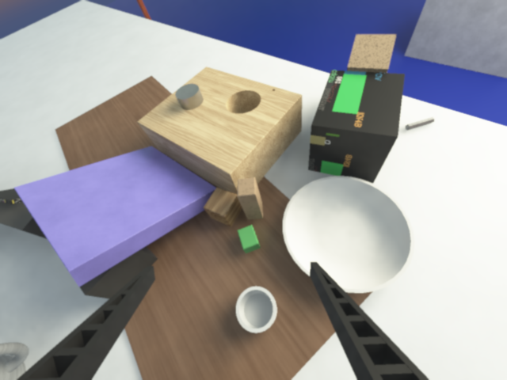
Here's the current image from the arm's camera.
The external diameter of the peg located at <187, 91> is 3.5 cm.
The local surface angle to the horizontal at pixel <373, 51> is 18°.
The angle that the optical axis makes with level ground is 57°.
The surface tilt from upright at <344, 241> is 90°.
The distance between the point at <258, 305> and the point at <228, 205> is 11.1 cm.
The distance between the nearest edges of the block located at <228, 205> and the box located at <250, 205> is 0.6 cm.
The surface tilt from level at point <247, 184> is 0°.
